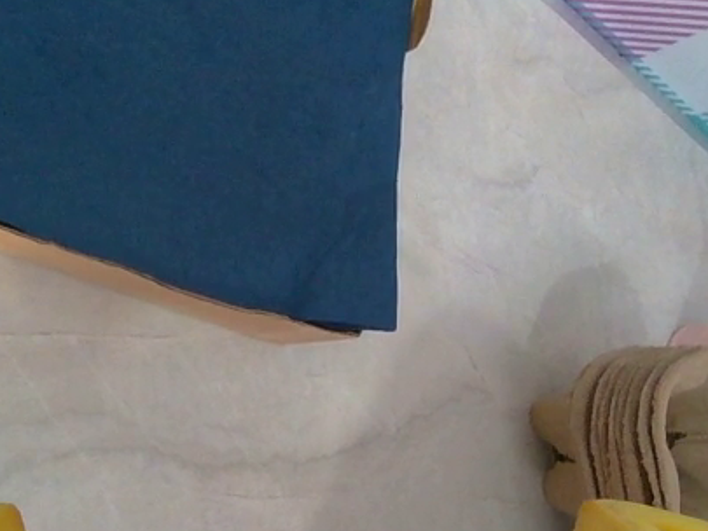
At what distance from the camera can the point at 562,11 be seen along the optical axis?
49.8 centimetres

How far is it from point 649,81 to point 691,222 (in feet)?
0.399

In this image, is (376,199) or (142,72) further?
(376,199)

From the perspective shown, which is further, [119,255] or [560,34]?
[560,34]

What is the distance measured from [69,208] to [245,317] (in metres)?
0.076

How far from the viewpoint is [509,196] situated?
426 millimetres

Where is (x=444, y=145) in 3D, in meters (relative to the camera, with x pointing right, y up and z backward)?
(0.051, 0.068, -0.397)

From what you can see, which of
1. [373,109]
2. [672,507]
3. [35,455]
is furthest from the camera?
[672,507]

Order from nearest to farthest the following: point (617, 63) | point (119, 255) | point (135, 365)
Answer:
point (119, 255), point (135, 365), point (617, 63)

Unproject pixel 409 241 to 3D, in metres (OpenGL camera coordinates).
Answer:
(0.029, 0.012, -0.370)

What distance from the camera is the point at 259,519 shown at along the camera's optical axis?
0.293 metres

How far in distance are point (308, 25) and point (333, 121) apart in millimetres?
45

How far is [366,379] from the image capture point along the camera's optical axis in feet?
1.114

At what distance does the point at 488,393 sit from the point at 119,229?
0.243m

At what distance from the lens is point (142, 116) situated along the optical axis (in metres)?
0.247

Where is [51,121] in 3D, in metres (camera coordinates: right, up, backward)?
(-0.103, 0.049, -0.226)

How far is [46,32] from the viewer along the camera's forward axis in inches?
9.12

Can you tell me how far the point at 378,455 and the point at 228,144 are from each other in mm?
169

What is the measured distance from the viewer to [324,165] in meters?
0.284

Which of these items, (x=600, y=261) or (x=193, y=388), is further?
(x=600, y=261)

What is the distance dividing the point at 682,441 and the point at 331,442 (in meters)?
0.211

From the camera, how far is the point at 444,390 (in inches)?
14.63

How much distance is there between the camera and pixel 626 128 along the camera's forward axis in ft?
1.696
